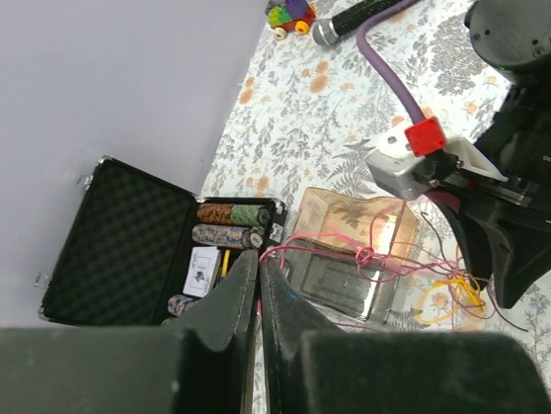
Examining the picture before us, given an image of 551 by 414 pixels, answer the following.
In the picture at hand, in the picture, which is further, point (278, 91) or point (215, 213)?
point (278, 91)

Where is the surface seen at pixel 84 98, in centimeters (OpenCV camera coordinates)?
(-34.5, -19.6, 68.7)

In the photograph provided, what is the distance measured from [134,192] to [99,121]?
0.479ft

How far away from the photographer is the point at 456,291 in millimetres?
477

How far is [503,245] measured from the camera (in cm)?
27.5

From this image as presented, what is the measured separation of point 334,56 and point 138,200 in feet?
1.542

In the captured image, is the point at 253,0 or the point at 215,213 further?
the point at 253,0

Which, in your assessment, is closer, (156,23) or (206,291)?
(206,291)

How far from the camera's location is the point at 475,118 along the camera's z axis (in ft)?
1.795

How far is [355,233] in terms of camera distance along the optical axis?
0.591 m

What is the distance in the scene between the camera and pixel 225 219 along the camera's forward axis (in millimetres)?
721

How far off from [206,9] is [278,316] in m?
0.915

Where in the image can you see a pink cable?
[365,257]

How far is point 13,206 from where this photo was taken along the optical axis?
61.8 centimetres

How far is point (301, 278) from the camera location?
61.8 centimetres

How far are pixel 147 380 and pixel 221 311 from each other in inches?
2.19

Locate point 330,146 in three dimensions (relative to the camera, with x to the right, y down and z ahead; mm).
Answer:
(96, -106, 688)

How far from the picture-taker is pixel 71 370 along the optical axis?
0.031m
